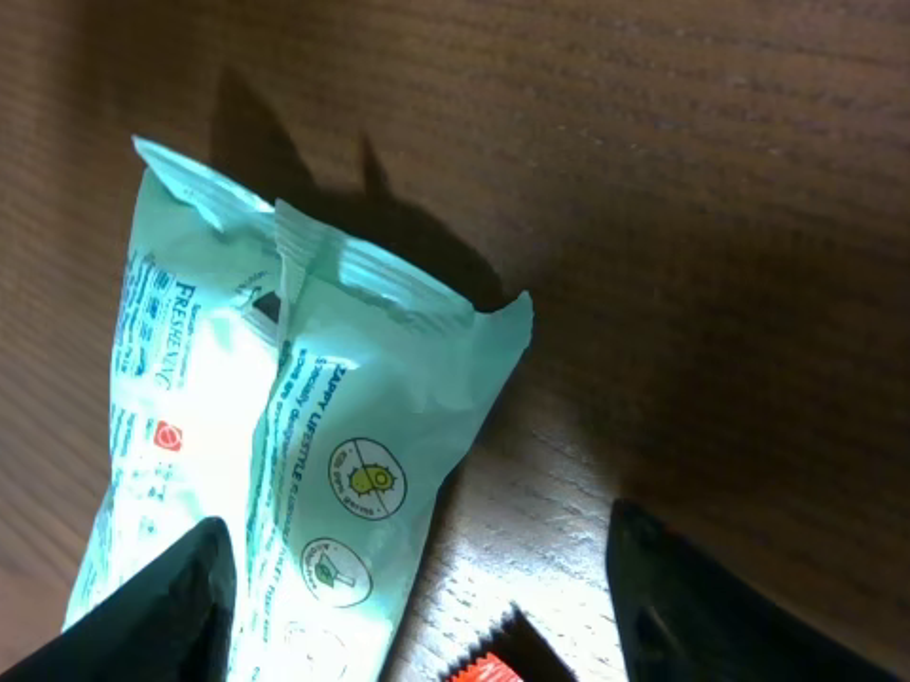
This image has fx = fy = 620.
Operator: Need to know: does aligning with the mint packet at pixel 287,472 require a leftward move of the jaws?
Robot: yes
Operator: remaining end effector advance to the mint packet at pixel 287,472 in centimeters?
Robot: 0.6 centimeters
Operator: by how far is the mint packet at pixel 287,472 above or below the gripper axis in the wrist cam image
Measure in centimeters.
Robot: 1.2 centimeters up
